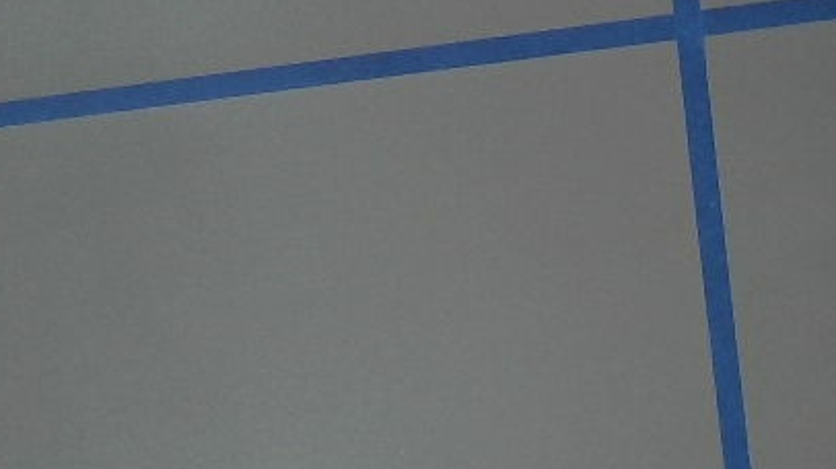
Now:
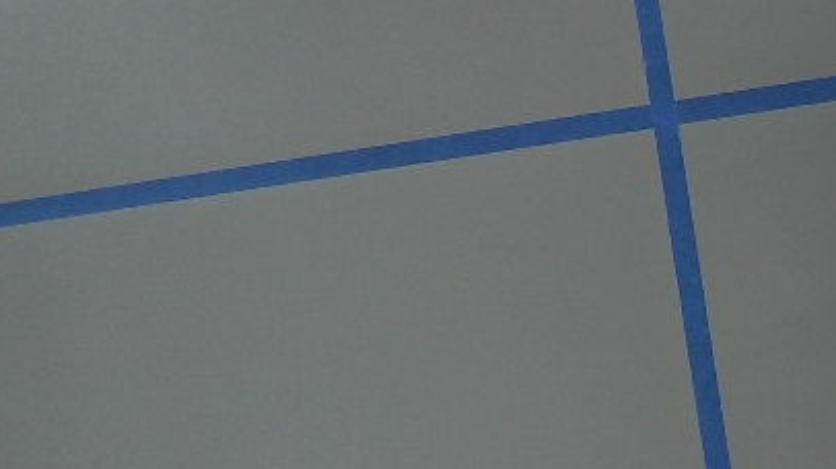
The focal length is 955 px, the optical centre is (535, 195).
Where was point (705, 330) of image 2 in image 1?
[722, 257]
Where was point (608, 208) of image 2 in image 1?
[624, 125]
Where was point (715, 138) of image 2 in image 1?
[742, 52]
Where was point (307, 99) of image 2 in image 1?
[307, 1]
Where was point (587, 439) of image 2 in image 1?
[594, 366]
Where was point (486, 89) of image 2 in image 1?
out of view
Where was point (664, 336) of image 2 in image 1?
[678, 262]
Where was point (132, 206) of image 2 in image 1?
[126, 110]
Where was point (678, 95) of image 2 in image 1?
[704, 4]
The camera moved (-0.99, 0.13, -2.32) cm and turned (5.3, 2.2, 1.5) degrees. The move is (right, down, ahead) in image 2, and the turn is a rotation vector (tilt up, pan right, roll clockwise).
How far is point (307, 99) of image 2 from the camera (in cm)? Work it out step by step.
Match in image 1: (307, 1)
Lens distortion: small
With the camera's turn undone = (307, 1) rotated by (-5.3, -2.2, -1.5) degrees = (268, 97)
Shift in x = 268 − 307 = -39 px
Pixels from centre = 268 − 535 = -267 px
Depth = (focal length × move right − pixels from centre × move ahead) ÷ shift = (955 × (-0.99) − (-267) × (-2.32)) ÷ (-39) = (-945.45 − 619.44) ÷ (-39) = -1564.89 ÷ (-39) = 40.1 cm
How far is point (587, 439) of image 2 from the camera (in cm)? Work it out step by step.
Match in image 1: (594, 366)
Lens distortion: small
With the camera's turn undone = (594, 366) rotated by (-5.3, -2.2, -1.5) degrees = (564, 457)
Shift in x = 564 − 587 = -23 px
Pixels from centre = 564 − 535 = 29 px
Depth = (focal length × move right − pixels from centre × move ahead) ÷ shift = (955 × (-0.99) − 29 × (-2.32)) ÷ (-23) = (-945.45 − (-67.28)) ÷ (-23) = -878.17 ÷ (-23) = 38.2 cm
